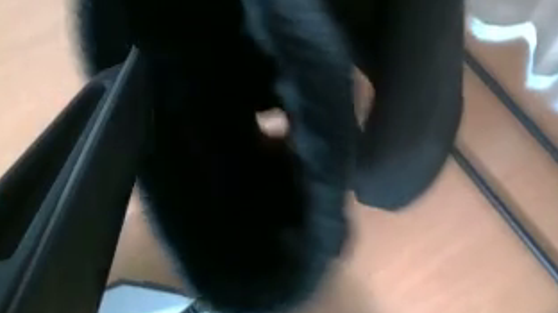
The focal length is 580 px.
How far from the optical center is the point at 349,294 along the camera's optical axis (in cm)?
117.0

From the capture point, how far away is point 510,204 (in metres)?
1.17

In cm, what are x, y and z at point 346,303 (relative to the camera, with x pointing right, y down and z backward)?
(13.4, 28.5, -116.7)

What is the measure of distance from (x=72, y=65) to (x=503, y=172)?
996mm

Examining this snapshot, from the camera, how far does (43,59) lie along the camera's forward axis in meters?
1.40

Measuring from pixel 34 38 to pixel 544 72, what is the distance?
1188 millimetres

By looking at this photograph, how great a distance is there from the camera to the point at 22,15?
4.729ft

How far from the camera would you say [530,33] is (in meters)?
1.27

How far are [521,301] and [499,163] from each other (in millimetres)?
278

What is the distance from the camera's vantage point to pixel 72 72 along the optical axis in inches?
53.95

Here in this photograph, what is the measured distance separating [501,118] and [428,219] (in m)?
0.28

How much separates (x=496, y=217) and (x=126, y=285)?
0.72 meters

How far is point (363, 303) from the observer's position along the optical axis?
3.811ft

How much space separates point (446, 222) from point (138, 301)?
2.004 feet

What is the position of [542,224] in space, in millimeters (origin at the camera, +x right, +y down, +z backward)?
(532, 137, -1153)

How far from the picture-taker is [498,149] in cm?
121.5

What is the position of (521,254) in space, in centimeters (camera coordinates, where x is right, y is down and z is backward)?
(48.1, 19.4, -114.2)

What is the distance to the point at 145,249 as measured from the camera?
122.0 centimetres
